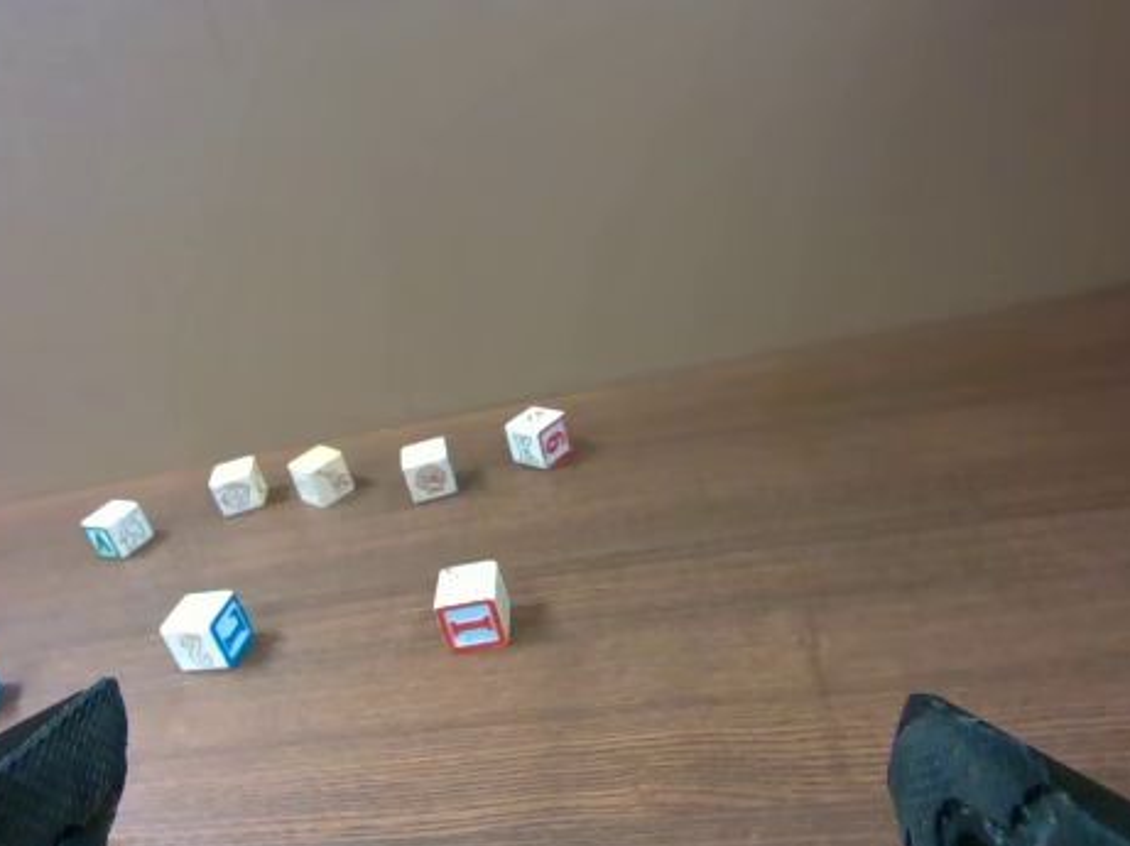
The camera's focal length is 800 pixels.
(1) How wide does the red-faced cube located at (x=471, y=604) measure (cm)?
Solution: 3.4 centimetres.
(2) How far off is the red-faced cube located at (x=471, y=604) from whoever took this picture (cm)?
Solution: 37.7 centimetres.
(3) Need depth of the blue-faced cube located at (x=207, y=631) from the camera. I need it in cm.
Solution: 40.7 centimetres.
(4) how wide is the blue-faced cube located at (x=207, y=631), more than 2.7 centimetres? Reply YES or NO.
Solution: YES.
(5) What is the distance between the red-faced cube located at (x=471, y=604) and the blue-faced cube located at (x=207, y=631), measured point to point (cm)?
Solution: 14.2 centimetres.
